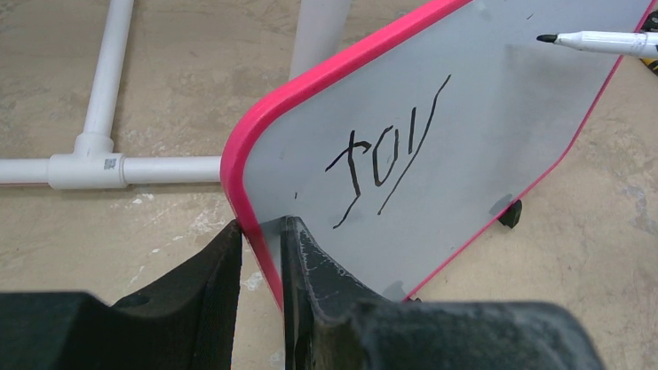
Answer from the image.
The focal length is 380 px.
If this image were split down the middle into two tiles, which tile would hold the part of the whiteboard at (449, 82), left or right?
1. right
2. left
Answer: 1
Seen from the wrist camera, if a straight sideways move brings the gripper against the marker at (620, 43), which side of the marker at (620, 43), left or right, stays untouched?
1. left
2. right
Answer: 2
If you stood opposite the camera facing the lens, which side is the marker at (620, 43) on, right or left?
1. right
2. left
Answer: 2
